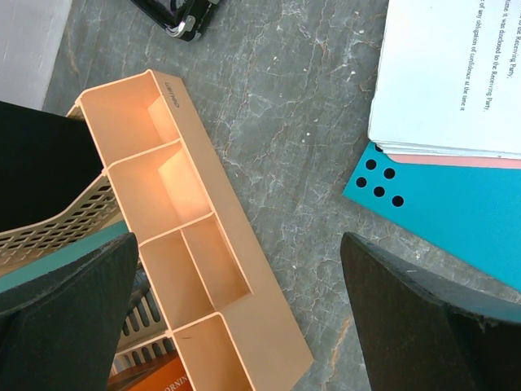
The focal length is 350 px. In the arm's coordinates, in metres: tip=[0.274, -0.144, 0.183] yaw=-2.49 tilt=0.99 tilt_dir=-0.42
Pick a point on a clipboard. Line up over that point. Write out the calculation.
Clipboard: pixel (500, 215)
Spot straight below the gripper: (363, 208)
Offset right in the picture ≈ 0.091 m
Offset up in the picture ≈ 0.001 m
Picture right, in the arm's axes = (cos(yaw), sin(yaw)) = (cos(-2.49), sin(-2.49)) = (-0.795, -0.606)
Picture up, in the arm's axes = (-sin(yaw), cos(yaw)) = (0.606, -0.795)
Move = offset right · picture right + offset up · picture up = 0.091 · (-0.795, -0.606) + 0.001 · (0.606, -0.795) = (-0.072, -0.056) m
Target = tip + move = (0.274, -0.144) + (-0.072, -0.056) = (0.202, -0.200) m
Length of the move = √((-0.072)² + (-0.056)²) = 0.091 m
Lined up already (within 0.02 m)? 0.091 ≥ 0.02, so no
